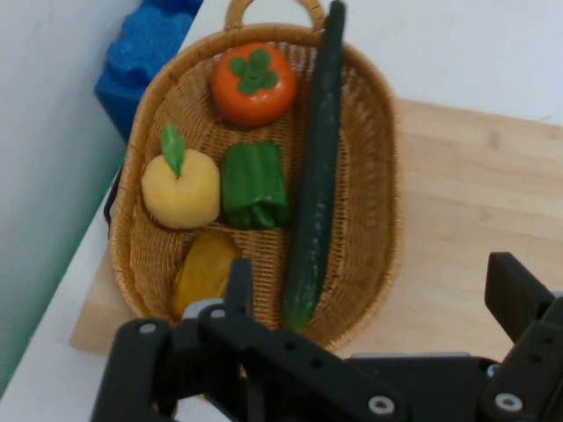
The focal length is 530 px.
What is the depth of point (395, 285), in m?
0.53
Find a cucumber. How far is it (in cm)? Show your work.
Location: (314, 176)
Edges: (302, 162), (336, 167)
Size in pixels = √((336 − 302)² + (167 − 162)²) = 34 px
Actual size ≈ 3.4 cm
Depth = focal length × actual size / size in pixels = 530 × 3.4 / 34 = 53.0 cm
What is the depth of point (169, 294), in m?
0.52
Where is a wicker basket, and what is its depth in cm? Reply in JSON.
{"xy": [377, 185], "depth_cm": 53.4}
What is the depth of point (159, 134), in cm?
55.8
